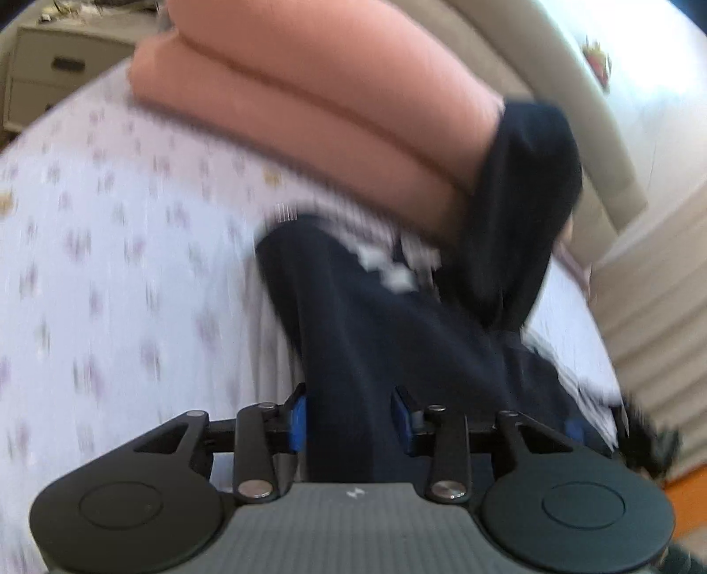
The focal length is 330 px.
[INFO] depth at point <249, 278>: 0.20 m
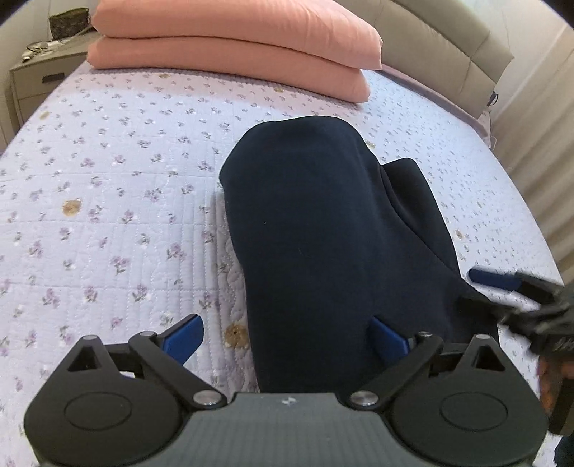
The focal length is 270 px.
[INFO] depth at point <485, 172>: 0.76 m
